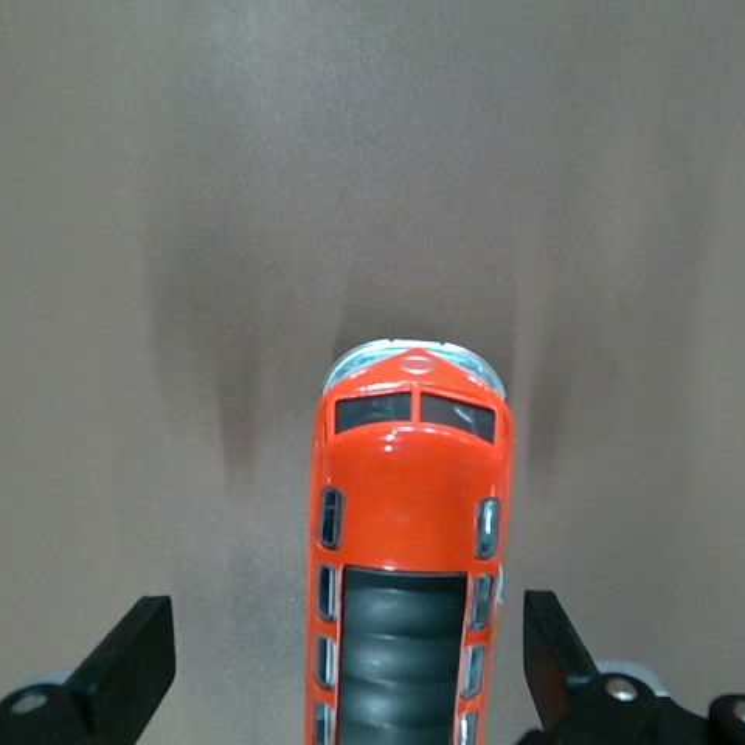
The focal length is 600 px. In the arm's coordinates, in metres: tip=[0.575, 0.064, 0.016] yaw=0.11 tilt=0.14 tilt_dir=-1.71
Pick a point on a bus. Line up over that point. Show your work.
Bus: pixel (343, 660)
Going straight down, the gripper lands at: (352, 606)
Gap right in the image ~ 0.001 m
Gap up in the image ~ 0.007 m, after correcting for the viewing angle (in raw pixels, the point is below the landing spot)
Image right, in the arm's axes = (cos(yaw), sin(yaw)) = (cos(0.11), sin(0.11)) = (0.994, 0.110)
Image up, in the arm's axes = (-sin(yaw), cos(yaw)) = (-0.110, 0.994)
Move = gap right * image right + gap up * image up = 0.001 * (0.994, 0.110) + 0.007 * (-0.110, 0.994) = (0.000, 0.007) m
New position = tip + move = (0.575, 0.064) + (0.000, 0.007) = (0.575, 0.071) m
Distance to move = sqrt(0.000**2 + 0.007**2) = 0.007 m
Lined up before the move (within 0.02 m)? 0.007 < 0.02, so yes
